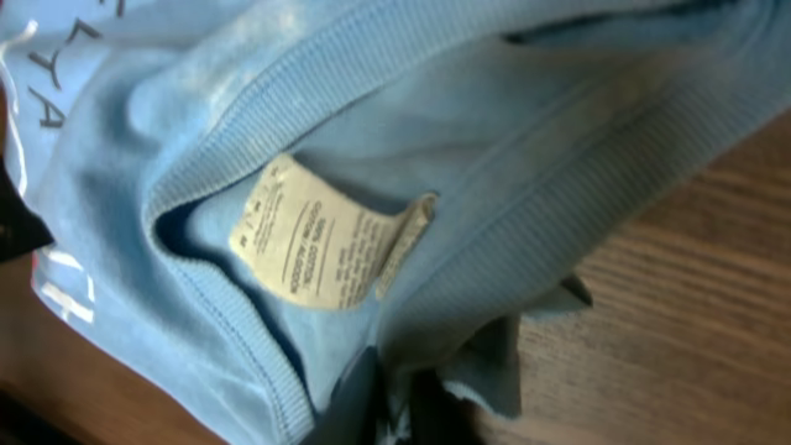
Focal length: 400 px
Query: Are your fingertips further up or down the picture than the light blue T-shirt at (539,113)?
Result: Down.
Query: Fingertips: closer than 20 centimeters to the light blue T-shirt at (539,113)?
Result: Yes.
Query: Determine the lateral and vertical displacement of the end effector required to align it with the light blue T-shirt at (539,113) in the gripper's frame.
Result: 3.8 centimeters right and 5.3 centimeters up.
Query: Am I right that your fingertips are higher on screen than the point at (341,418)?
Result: Yes.
